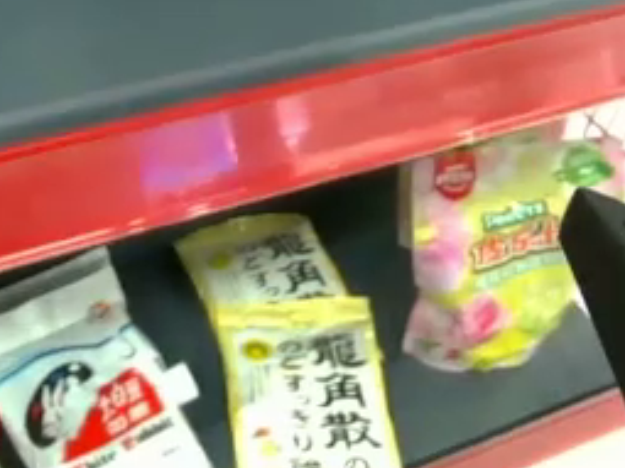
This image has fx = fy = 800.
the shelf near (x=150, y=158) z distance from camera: 0.269 m
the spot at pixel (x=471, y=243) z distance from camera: 0.632 m
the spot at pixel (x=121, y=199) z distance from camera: 0.268 m
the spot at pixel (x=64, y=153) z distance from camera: 0.256 m
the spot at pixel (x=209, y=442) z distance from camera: 0.625 m
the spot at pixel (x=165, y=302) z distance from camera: 0.722 m
